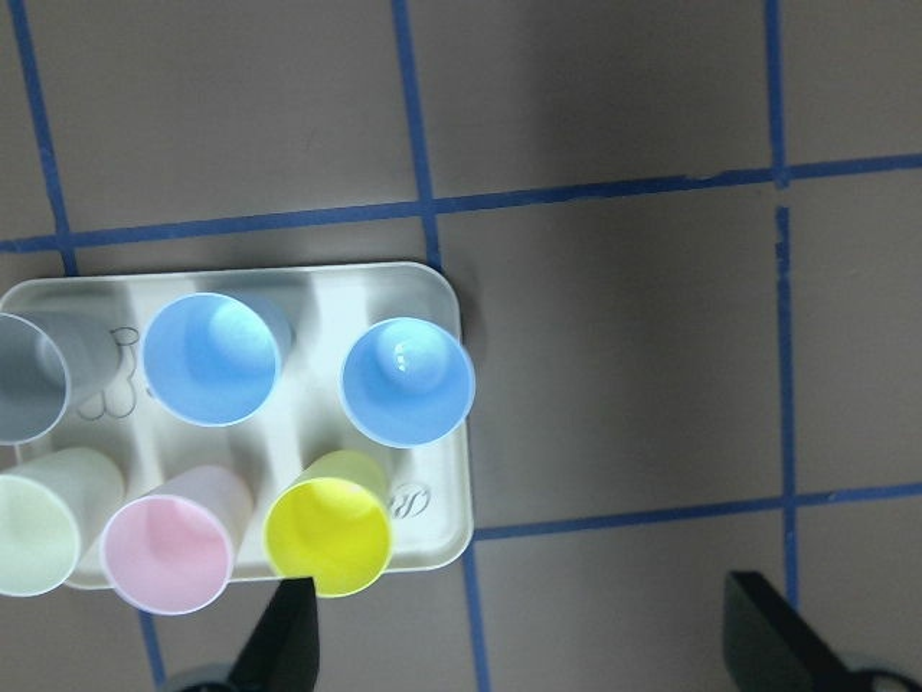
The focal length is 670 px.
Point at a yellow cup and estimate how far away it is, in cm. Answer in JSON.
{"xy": [327, 534], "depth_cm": 43.9}
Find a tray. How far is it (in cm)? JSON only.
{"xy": [332, 303], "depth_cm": 44.9}
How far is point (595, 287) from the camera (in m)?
0.458
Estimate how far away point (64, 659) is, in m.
0.488
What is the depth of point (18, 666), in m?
0.488
